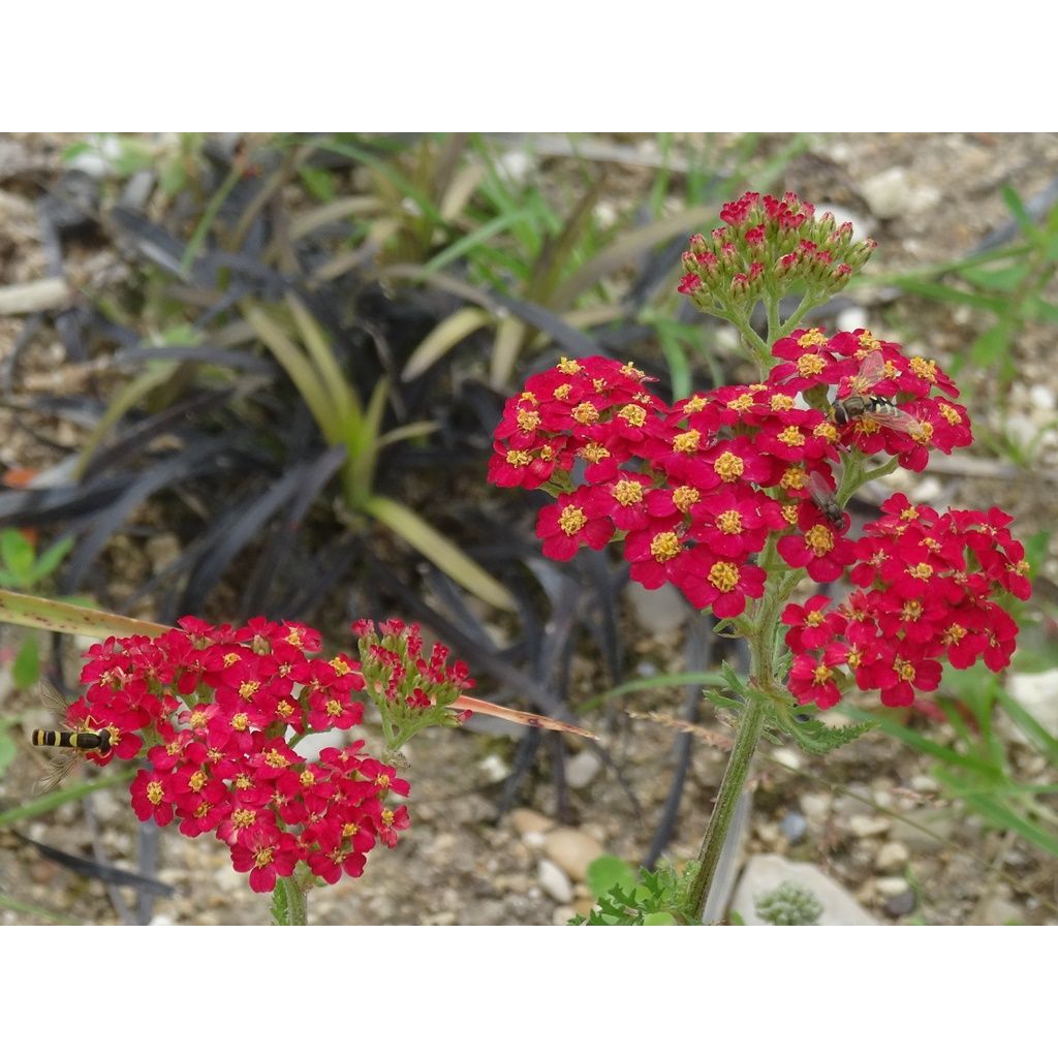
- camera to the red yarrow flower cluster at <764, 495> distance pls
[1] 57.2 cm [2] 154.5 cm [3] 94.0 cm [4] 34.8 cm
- 4
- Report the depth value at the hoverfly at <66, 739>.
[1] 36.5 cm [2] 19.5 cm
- 1
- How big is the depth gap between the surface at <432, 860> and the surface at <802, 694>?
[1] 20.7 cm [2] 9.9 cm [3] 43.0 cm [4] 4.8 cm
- 1
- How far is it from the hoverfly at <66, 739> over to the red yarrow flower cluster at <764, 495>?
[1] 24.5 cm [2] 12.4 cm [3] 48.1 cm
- 2
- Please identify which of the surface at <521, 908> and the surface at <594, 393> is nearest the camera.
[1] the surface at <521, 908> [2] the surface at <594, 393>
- 2
